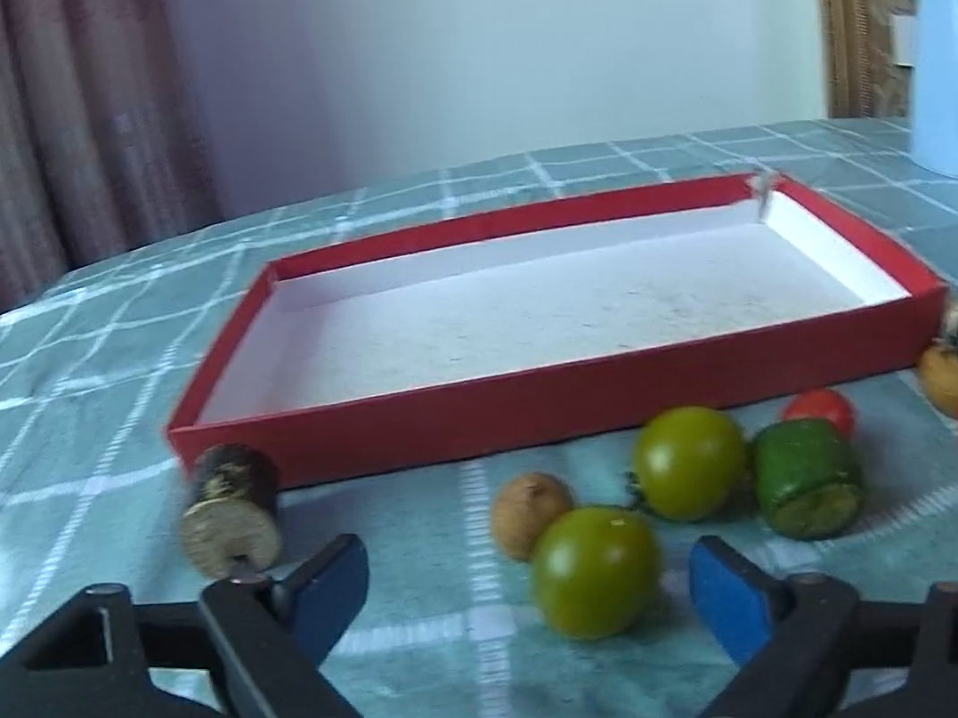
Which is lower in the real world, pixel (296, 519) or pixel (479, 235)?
pixel (296, 519)
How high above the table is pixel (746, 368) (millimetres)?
17
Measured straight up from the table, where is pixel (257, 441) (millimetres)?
25
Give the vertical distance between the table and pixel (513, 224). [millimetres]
25
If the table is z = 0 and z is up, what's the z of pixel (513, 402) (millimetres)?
22
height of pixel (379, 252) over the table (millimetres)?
23
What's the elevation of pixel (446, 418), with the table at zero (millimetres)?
20
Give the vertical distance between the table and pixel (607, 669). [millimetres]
0
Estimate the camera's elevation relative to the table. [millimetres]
142
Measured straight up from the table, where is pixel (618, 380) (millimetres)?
23
